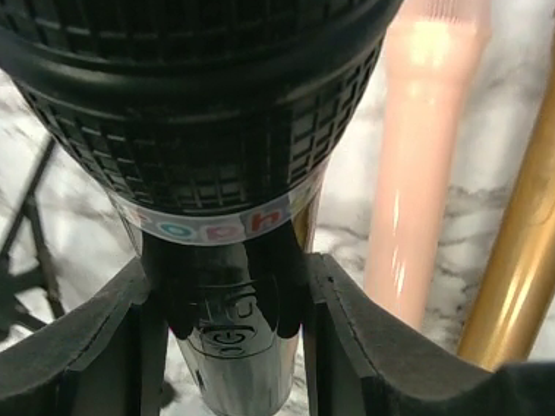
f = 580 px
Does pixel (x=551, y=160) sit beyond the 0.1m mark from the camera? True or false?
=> True.
